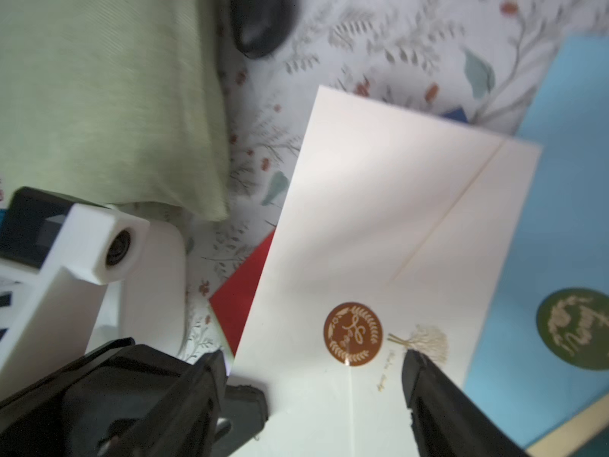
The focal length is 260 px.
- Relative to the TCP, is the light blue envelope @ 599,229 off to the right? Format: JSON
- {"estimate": true}
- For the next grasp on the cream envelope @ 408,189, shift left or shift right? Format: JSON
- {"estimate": "right"}
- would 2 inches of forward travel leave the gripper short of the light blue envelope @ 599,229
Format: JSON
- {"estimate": false}
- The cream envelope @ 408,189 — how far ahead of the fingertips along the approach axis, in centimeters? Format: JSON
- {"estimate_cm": 4.9}
